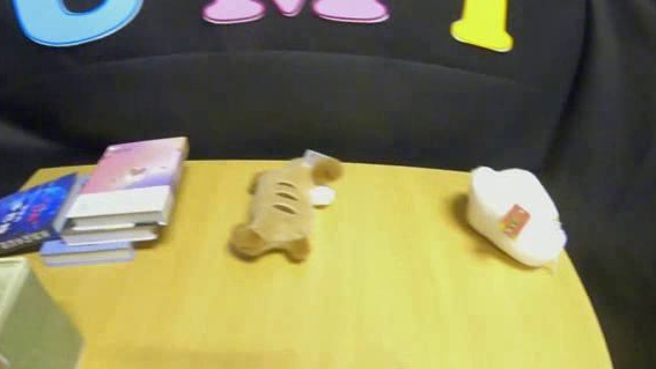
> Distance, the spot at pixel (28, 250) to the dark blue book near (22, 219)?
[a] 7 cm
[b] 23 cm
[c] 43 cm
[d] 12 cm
a
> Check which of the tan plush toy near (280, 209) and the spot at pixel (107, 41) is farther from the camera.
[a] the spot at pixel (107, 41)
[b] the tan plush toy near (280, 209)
a
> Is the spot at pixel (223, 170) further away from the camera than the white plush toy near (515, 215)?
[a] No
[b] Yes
b
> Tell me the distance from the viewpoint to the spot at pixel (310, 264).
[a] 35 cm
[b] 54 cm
b
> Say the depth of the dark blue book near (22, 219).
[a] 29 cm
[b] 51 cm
b
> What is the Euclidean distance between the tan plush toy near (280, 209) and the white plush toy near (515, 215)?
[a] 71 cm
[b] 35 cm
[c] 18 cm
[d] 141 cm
b
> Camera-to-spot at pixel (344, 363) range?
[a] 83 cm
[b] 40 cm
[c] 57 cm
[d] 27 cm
b
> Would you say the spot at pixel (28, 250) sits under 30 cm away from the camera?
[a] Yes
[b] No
b
